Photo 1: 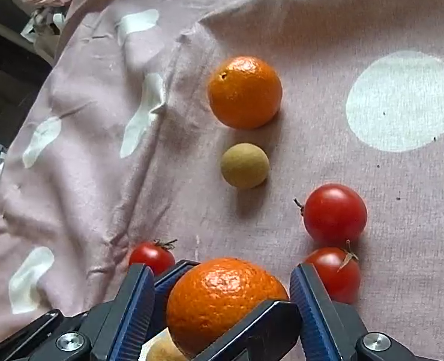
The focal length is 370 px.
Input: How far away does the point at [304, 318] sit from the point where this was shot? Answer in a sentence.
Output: From where the picture was taken, the point at [304, 318] is about 99 mm away.
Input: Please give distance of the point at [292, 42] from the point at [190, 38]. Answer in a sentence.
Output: distance from the point at [292, 42] to the point at [190, 38] is roughly 81 mm
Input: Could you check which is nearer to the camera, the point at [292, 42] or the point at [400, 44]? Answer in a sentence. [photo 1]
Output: Out of the point at [292, 42] and the point at [400, 44], closest to the camera is the point at [400, 44].
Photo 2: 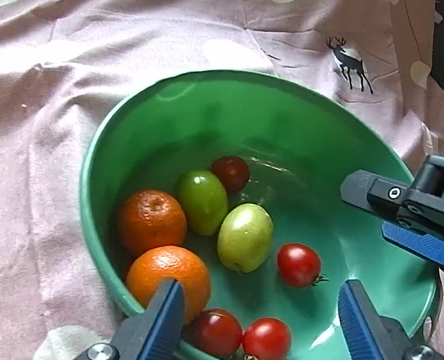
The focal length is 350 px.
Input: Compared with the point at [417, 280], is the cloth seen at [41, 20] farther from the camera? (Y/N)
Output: Y
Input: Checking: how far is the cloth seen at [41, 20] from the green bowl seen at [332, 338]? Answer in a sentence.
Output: The cloth seen at [41, 20] and the green bowl seen at [332, 338] are 434 mm apart.
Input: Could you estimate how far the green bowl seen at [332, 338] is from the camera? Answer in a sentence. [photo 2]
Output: The green bowl seen at [332, 338] is at a depth of 194 mm.
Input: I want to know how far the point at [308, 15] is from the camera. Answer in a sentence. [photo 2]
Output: The distance between the lens and the point at [308, 15] is 471 mm.
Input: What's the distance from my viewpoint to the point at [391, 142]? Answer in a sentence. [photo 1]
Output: The estimated depth of the point at [391, 142] from the camera is 181 mm.
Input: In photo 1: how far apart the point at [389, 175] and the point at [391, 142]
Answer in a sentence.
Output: Going straight from the point at [389, 175] to the point at [391, 142] covers 20 mm.
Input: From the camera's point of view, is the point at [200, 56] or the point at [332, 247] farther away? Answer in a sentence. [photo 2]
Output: In terms of distance to the camera, between the point at [332, 247] and the point at [200, 56] the larger belongs to the point at [200, 56].
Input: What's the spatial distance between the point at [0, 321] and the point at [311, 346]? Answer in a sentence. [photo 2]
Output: The straight-line distance between the point at [0, 321] and the point at [311, 346] is 191 mm.
